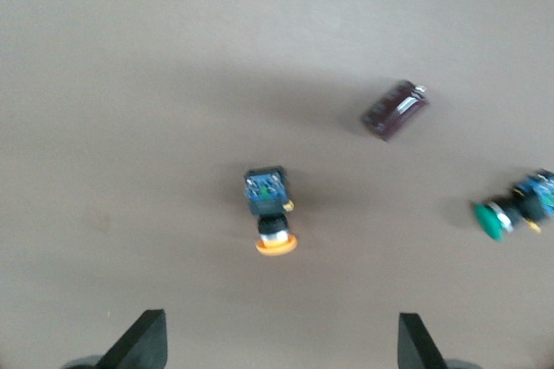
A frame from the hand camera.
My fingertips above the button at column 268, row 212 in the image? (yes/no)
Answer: No.
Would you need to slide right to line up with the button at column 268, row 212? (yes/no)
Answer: no
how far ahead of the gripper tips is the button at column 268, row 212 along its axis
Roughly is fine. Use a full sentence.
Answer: Moving straight along its axis, the tool tip reaches the level of the button at column 268, row 212 after 21 centimetres.
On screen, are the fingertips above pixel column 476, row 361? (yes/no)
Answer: Yes.
